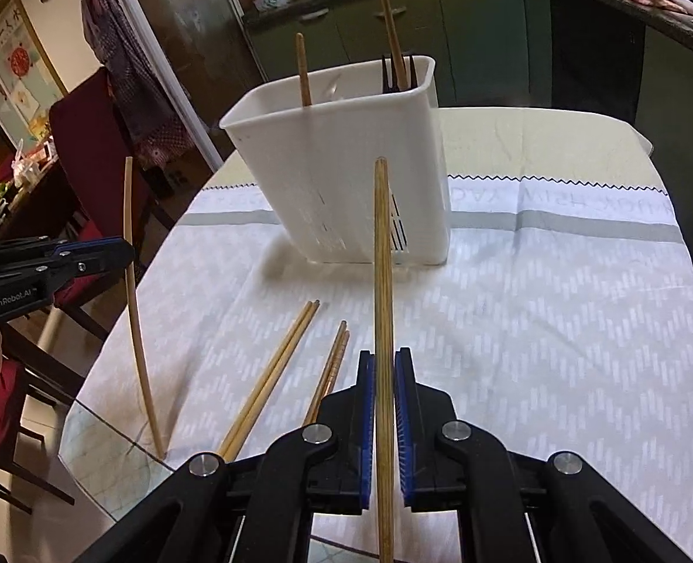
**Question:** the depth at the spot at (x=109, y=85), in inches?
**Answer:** Close to 37.9 in.

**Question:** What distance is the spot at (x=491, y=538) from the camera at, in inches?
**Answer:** That's 1.9 in.

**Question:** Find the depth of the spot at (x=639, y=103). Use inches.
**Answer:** Its depth is about 25.7 in.

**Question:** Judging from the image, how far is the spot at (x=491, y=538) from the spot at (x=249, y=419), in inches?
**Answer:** Roughly 9.5 in in a straight line.

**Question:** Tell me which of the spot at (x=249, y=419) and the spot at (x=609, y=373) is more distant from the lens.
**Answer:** The spot at (x=249, y=419) is more distant.

